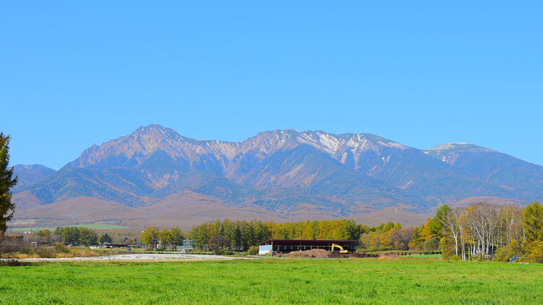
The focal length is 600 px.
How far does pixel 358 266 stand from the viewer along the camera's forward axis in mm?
53889

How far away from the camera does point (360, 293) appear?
2230 centimetres

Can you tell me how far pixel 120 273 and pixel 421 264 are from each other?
125ft

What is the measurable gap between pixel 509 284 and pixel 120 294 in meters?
19.2

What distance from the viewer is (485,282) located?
31.5 m

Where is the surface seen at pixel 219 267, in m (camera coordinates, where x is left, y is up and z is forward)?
(4.15, -9.15, 47.65)

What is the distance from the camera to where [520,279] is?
3626 cm

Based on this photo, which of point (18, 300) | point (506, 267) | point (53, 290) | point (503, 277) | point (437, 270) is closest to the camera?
point (18, 300)

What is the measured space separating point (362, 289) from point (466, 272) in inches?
964

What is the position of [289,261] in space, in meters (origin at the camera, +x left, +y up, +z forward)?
(-2.26, -13.46, 73.41)

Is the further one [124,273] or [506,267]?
[506,267]

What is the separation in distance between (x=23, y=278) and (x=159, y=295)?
429 inches

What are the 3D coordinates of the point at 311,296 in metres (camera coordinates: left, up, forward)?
(-1.39, -4.97, 20.59)

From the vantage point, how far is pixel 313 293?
2200cm

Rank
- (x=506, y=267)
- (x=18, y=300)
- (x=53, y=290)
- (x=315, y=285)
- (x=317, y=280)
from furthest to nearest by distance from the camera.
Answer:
(x=506, y=267), (x=317, y=280), (x=315, y=285), (x=53, y=290), (x=18, y=300)

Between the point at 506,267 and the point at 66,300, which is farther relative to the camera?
the point at 506,267

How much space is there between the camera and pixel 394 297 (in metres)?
20.6

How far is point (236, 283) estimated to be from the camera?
89.0 feet

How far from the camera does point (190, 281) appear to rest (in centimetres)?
2874

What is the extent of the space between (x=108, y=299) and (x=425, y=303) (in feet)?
32.9

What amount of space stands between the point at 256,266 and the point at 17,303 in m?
35.2

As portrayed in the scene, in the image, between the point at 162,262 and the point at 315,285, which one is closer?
the point at 315,285

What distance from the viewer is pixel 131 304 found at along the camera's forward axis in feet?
57.9
